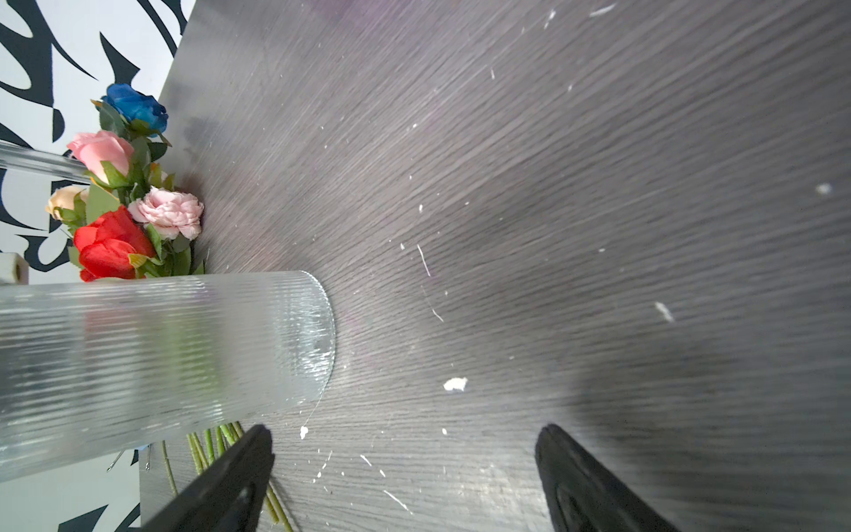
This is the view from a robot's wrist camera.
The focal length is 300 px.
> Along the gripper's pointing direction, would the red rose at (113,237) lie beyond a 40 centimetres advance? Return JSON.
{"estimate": false}
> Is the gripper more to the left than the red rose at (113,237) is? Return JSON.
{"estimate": false}
